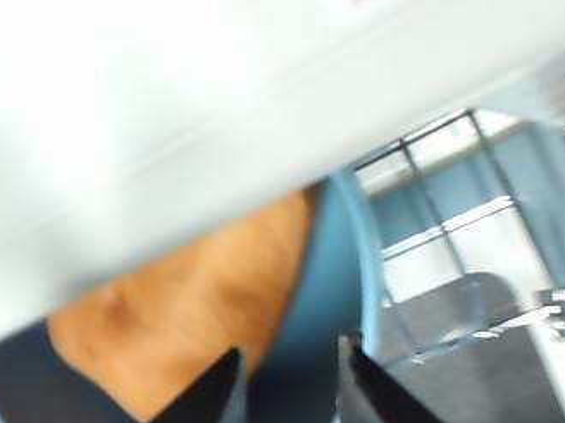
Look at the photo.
As the crow flies, the surface at <76, 6> to the potato @ <195, 305> is 84 millimetres.
As the crow flies, the surface at <131, 50> to the surface at <159, 117> is 10 millimetres.
As the crow flies, the surface at <24, 334> to the surface at <341, 198> is 100 millimetres.
As the crow flies, the surface at <211, 312> to the surface at <291, 313> is 22 millimetres.
The potato @ <195, 305> is at a depth of 176 millimetres.
Between the surface at <76, 6> and the surface at <24, 334>, the one closer to the camera is the surface at <76, 6>.
The distance from the camera to the surface at <211, 312> is 178 millimetres.
Comparing how far the surface at <159, 117> and the surface at <291, 313> are from the camera, the nearer is the surface at <159, 117>.
